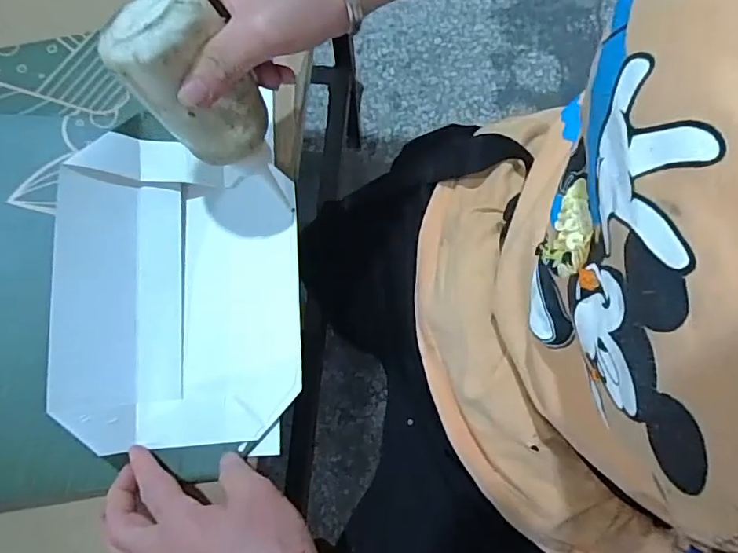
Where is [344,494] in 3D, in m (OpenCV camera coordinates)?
(-0.047, 0.417, 1.019)

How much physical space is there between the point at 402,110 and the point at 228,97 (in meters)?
0.994

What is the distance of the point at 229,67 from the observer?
288 millimetres

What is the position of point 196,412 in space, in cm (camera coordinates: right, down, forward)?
(-11.9, 9.4, 36.9)

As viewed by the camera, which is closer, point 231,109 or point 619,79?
point 619,79

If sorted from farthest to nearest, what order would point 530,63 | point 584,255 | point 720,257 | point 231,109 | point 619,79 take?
point 530,63, point 231,109, point 584,255, point 619,79, point 720,257

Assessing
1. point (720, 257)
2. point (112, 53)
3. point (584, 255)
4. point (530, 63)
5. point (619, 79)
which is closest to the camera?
point (720, 257)

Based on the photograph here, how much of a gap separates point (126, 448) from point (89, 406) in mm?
37

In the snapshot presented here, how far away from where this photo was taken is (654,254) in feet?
0.466

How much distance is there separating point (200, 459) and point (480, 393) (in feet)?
0.633

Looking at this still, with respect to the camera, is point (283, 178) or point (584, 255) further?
point (283, 178)

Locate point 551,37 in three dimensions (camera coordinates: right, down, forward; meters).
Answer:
(0.443, -0.580, 1.294)

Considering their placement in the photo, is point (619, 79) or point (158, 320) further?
point (158, 320)

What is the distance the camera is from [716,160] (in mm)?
125

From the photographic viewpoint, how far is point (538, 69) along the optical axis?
1288 millimetres

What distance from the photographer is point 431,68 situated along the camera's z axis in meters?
1.277

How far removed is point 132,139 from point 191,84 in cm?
11.9

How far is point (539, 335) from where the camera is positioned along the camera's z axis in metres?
0.244

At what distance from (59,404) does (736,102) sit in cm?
37.5

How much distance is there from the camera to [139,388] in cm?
36.7

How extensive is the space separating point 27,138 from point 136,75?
8.32 inches

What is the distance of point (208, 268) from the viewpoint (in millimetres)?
401

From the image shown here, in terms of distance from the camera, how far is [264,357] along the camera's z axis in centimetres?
38.5
